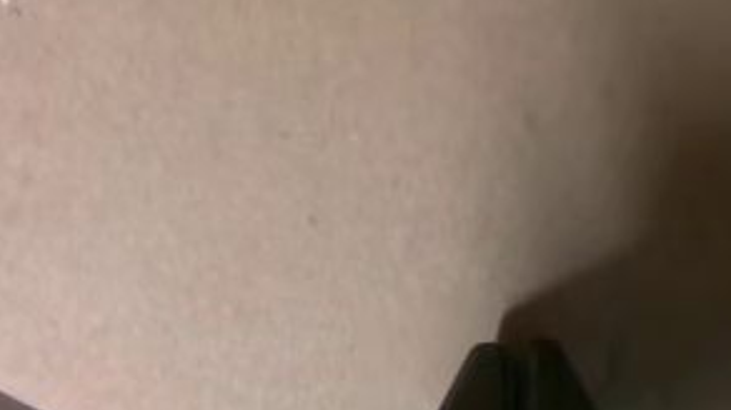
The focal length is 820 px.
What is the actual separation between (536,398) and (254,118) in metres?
0.047

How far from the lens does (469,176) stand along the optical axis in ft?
0.304

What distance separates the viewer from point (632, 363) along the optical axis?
0.301 feet

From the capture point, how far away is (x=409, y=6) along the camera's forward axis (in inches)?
3.60

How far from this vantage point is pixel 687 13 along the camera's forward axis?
0.081m

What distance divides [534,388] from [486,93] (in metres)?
0.032

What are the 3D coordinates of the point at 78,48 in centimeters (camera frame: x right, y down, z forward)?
(-3.5, -2.0, 10.8)

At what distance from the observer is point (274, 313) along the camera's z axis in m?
0.105

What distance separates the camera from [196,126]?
104mm

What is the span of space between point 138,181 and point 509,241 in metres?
0.047

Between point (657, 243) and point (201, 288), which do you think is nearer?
point (657, 243)

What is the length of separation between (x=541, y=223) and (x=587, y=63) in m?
0.019

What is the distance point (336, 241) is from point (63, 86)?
41mm

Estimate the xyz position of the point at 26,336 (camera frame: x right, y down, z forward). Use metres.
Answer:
(-0.043, 0.017, 0.118)

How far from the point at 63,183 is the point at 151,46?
0.072ft

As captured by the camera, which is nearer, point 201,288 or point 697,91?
point 697,91

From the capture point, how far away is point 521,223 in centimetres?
9.2

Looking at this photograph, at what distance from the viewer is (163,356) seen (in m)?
0.111

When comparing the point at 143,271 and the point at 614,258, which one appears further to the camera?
the point at 143,271

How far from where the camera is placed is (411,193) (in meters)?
0.095

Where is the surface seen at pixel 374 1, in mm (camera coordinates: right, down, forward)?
(1, -23, 93)
